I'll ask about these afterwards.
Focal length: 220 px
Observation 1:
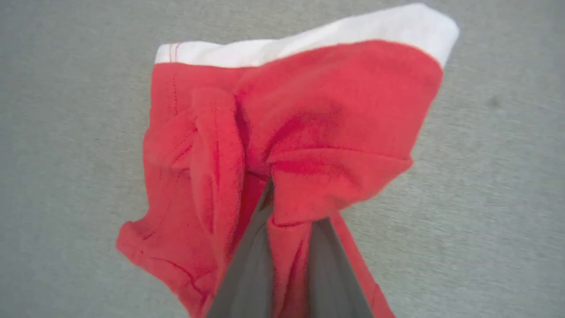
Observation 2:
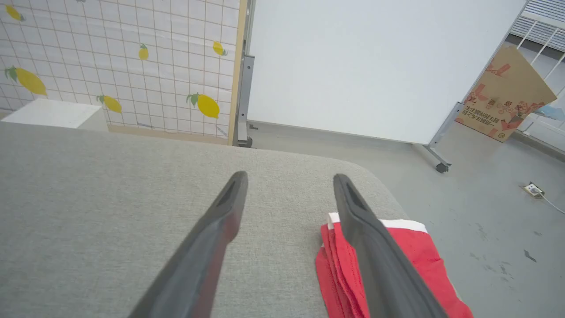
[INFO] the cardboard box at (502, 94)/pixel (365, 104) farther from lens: The cardboard box at (502, 94)
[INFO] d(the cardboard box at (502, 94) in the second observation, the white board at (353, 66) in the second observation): 72.7 in
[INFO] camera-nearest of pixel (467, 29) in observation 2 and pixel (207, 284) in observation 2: Pixel (207, 284) in observation 2
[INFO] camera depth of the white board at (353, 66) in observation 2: 38.2 in
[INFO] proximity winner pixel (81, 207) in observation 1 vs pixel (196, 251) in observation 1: Pixel (196, 251) in observation 1
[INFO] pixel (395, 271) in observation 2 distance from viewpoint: 2.4 in
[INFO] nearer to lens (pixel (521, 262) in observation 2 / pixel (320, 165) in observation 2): Pixel (320, 165) in observation 2
